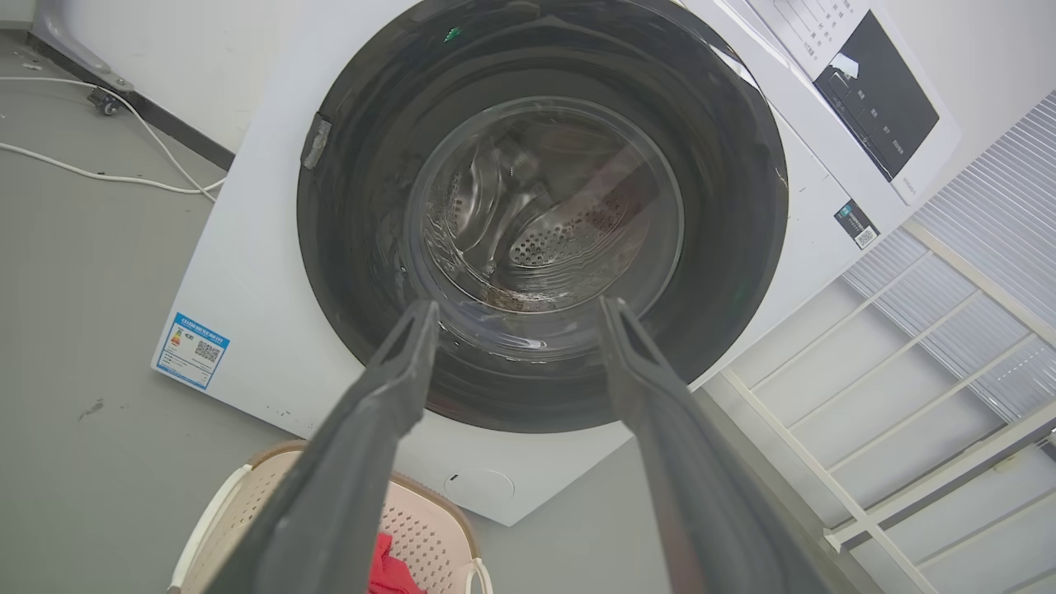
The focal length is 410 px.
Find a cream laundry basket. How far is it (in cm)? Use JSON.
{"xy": [423, 520], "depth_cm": 53.5}
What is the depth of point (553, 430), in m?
0.531
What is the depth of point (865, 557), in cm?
160.5
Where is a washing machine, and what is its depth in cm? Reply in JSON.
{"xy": [518, 157], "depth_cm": 44.4}
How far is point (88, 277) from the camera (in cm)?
58.1
